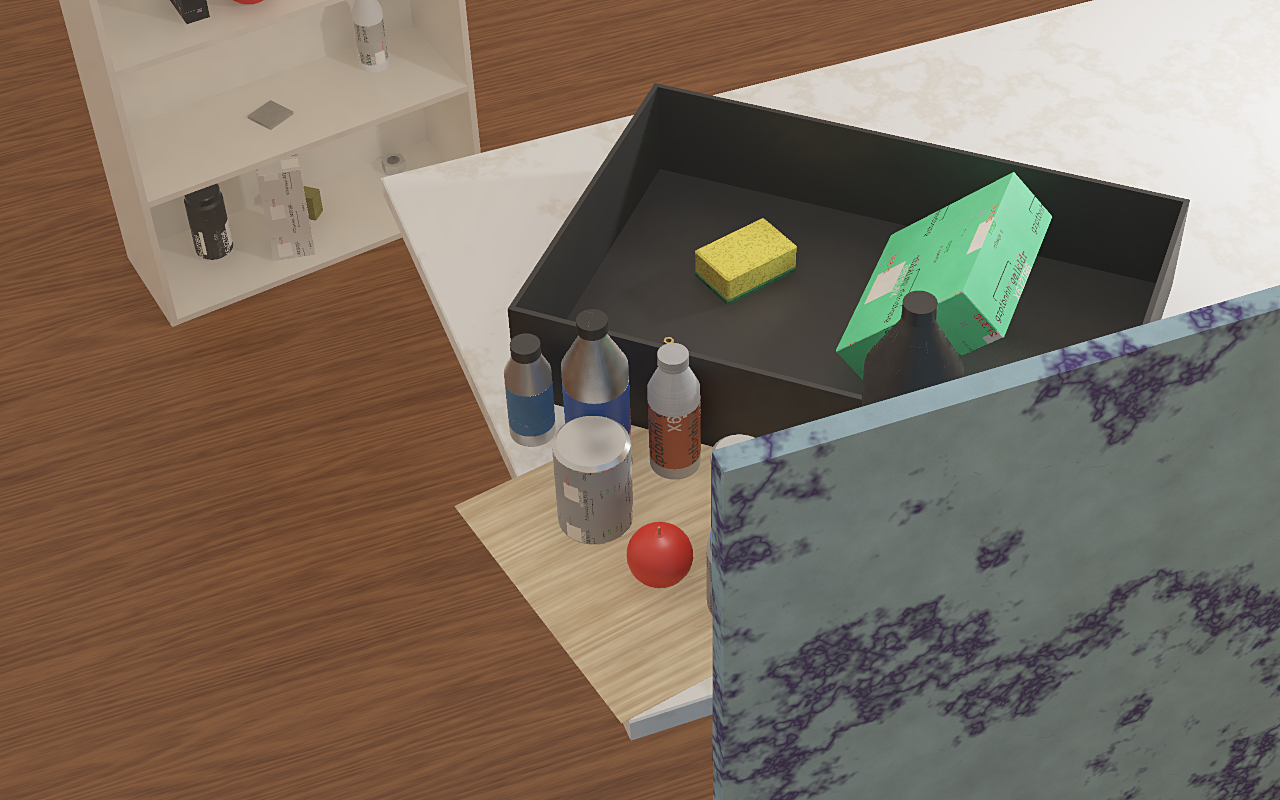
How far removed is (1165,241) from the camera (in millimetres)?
2192

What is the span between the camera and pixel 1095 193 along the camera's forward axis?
7.168 ft

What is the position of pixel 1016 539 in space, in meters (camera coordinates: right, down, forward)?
(0.262, 0.097, 1.435)

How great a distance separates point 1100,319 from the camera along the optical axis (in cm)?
219.7

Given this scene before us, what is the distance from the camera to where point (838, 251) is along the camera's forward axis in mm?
2286

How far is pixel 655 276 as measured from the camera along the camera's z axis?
7.429 ft

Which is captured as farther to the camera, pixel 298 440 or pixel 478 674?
pixel 298 440

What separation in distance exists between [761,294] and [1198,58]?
0.69m

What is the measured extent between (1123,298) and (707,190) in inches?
19.06

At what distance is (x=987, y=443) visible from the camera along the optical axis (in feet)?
4.43

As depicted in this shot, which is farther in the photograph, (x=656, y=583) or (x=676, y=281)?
(x=676, y=281)

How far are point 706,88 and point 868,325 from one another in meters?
1.88

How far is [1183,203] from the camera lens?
2.15 m

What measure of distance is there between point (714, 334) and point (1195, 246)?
550 mm

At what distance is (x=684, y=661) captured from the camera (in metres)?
1.89

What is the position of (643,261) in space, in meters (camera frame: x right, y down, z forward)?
(0.004, -0.153, 2.283)

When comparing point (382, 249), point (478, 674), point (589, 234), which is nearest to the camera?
point (589, 234)

